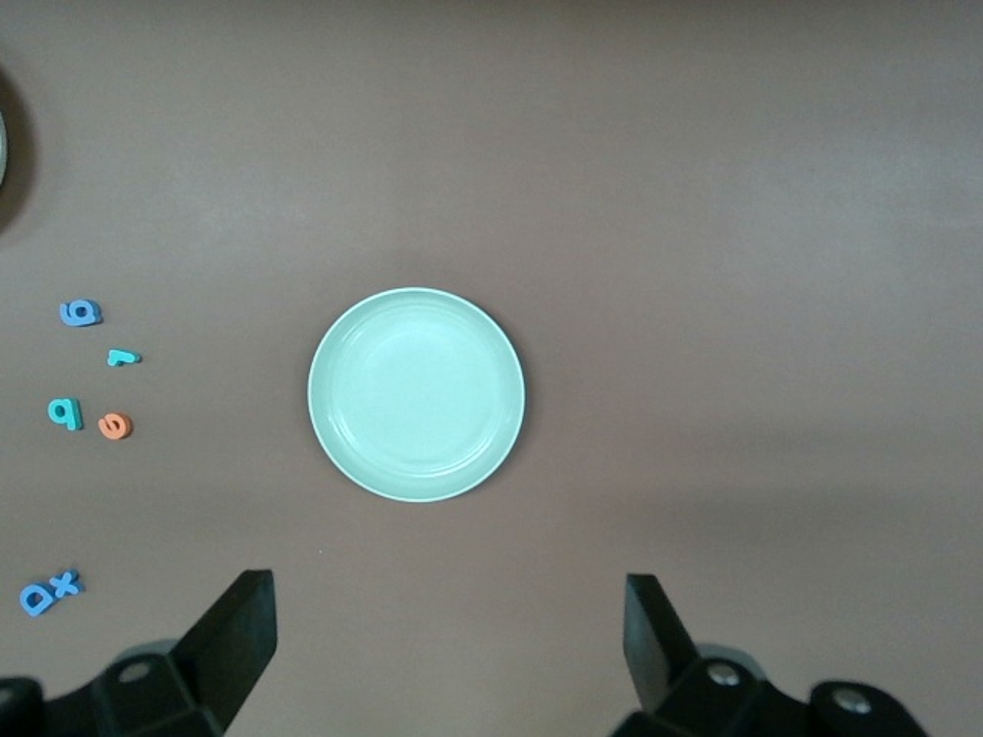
**Question:** how wide would u say the green plate is
(in inches) Reply in plain English.
**Answer:** Just about 7.8 inches.

**Question:** Could you estimate how far the green plate is from the camera? (in inches) Reply in plain English.
**Answer:** The green plate sits about 22.2 inches away.

